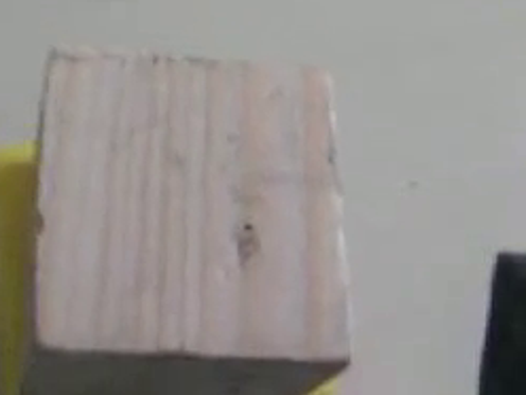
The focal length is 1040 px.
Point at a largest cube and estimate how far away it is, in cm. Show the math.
Location: (189, 275)
Endpoints: (37, 226), (342, 246)
Size in the image = √((342 - 37)² + (246 - 226)²) = 306 px
Real size ≈ 4.9 cm
Depth = focal length × real size / size in the image = 1040 × 4.9 / 306 = 16.7 cm
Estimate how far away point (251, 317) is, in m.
0.159
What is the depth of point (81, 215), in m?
0.162
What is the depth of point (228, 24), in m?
0.407
